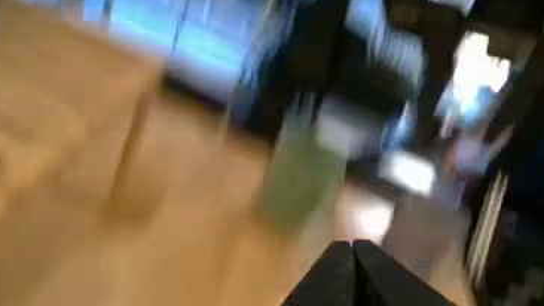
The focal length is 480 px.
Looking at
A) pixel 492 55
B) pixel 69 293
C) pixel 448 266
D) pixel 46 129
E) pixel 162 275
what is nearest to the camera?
pixel 46 129

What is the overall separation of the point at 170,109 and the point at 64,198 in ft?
0.895

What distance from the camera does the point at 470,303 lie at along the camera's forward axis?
2.076 ft

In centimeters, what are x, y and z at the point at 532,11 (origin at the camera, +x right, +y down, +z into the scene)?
(17.1, -9.3, 30.7)

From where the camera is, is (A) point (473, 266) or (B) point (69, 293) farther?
(A) point (473, 266)

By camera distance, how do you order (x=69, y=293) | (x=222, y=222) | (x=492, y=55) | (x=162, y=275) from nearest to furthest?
(x=492, y=55)
(x=69, y=293)
(x=162, y=275)
(x=222, y=222)

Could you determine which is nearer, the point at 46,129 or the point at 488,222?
the point at 46,129

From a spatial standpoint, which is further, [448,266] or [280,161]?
[448,266]

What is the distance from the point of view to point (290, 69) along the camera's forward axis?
69.9cm

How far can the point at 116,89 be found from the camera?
1.161 feet

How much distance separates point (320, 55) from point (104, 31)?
34.0 cm

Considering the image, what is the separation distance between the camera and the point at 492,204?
0.732m

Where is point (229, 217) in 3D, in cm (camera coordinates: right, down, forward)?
(-4.9, 7.7, 57.4)

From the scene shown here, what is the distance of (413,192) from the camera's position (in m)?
0.607

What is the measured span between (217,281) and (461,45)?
31.3 cm

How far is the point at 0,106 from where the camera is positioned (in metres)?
0.285

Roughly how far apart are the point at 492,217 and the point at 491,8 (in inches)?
19.54

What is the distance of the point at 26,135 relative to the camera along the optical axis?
0.273m

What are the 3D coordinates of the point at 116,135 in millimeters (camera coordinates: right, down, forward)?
(-193, -21, 617)

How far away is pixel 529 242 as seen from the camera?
0.806 m

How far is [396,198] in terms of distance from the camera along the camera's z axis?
0.791 meters

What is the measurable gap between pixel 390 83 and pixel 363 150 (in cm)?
36.5

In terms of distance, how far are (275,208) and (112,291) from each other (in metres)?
0.230
